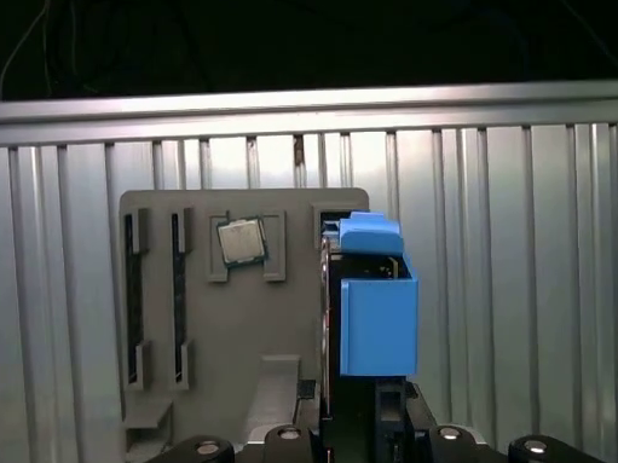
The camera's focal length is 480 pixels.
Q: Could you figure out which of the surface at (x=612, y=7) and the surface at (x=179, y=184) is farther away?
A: surface at (x=612, y=7)
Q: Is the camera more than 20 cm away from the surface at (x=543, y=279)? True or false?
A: true
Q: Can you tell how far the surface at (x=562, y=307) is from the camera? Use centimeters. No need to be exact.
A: 42
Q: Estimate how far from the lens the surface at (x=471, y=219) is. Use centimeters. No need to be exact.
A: 41
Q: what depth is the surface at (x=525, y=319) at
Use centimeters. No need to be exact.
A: 42
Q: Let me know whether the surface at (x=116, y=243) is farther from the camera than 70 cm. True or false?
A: false
